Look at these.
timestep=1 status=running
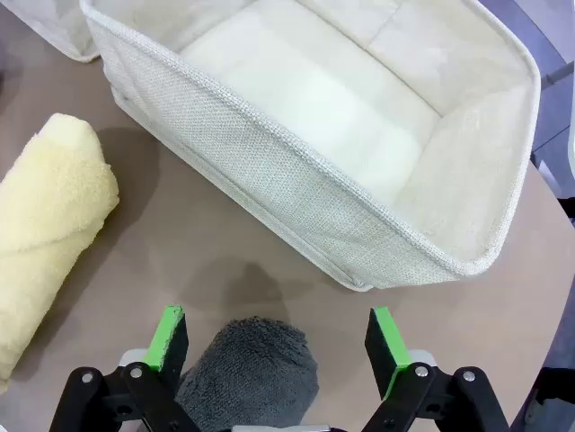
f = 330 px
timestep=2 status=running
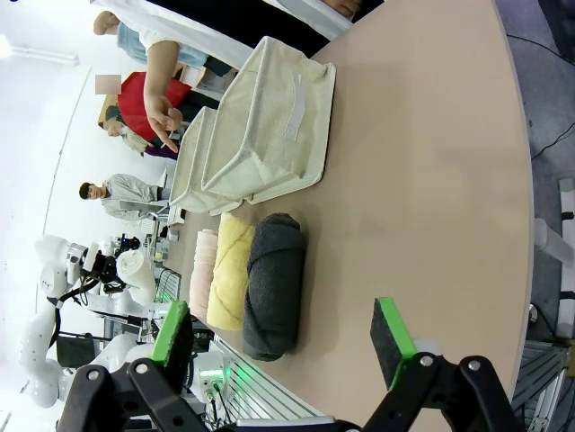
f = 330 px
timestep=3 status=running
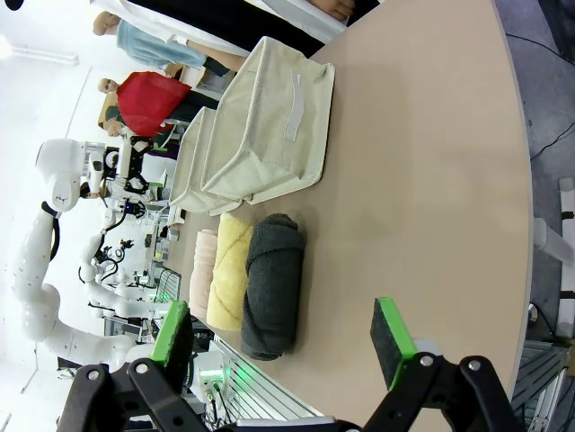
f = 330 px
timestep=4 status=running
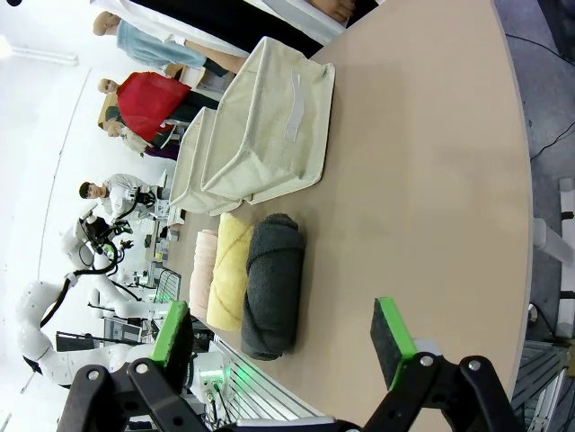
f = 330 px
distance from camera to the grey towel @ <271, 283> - 44.8 cm
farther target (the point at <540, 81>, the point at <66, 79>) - The point at <66, 79>
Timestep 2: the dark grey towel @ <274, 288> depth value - 44.7 cm
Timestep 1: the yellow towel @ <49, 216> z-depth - 15.7 cm
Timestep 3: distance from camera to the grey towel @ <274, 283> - 44.8 cm
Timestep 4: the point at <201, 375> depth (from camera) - 107.3 cm
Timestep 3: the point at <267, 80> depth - 44.9 cm
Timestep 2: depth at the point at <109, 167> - 527.7 cm
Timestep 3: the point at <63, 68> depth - 448.3 cm
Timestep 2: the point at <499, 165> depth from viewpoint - 24.6 cm
